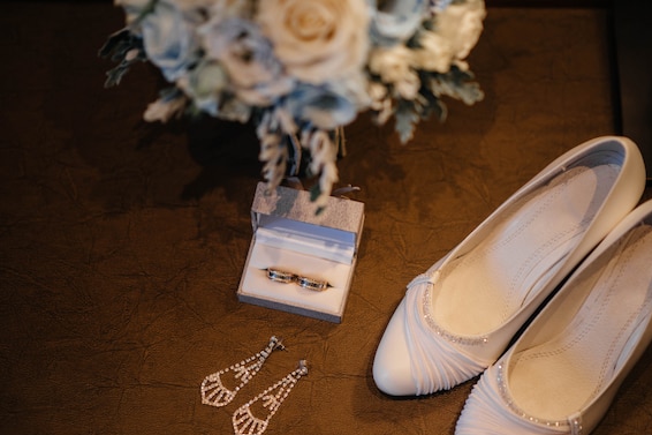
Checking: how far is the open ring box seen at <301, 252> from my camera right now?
It's about 32.9 inches away.
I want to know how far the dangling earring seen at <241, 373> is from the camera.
Close to 32.3 inches.
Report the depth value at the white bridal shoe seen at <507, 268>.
32.4 inches.
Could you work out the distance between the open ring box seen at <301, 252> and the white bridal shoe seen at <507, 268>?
Around 5.6 inches.
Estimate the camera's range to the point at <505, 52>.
That's 35.9 inches.
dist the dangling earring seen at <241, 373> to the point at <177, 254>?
~3.9 inches
